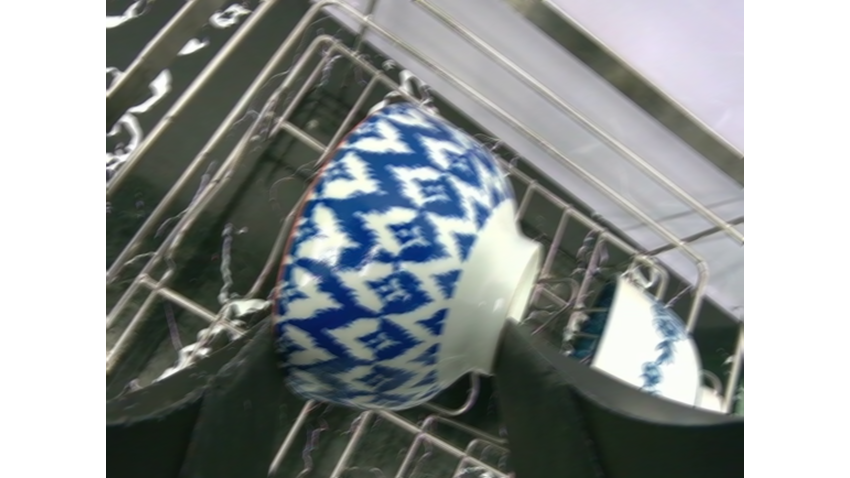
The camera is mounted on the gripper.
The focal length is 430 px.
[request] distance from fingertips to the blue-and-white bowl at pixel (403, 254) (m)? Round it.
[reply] Approximately 0.04 m.
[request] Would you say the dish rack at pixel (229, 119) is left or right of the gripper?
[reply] Confirmed: left.
